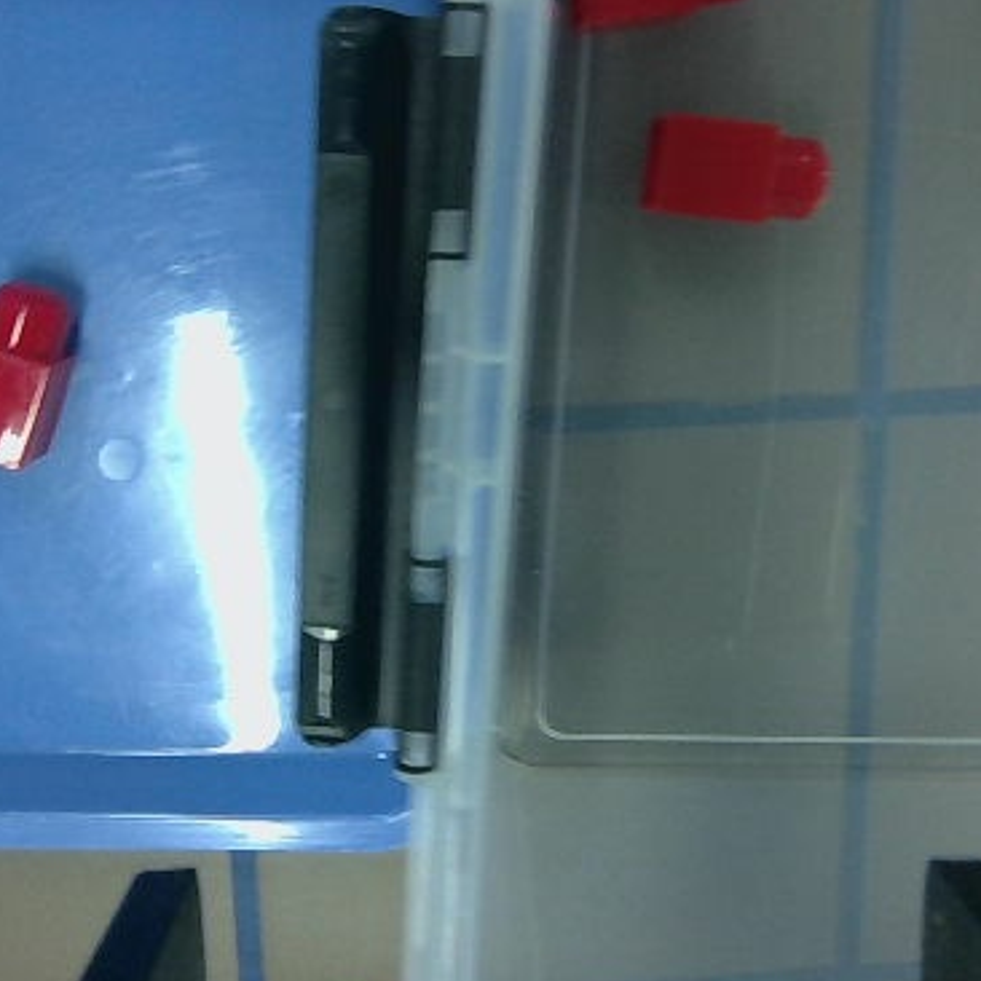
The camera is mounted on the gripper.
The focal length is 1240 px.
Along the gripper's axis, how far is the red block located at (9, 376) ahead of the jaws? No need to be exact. 10 in
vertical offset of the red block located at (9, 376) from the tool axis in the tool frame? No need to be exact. Up: 2 in
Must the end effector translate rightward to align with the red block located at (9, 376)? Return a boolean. False
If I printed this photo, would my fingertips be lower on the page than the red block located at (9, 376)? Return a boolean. True
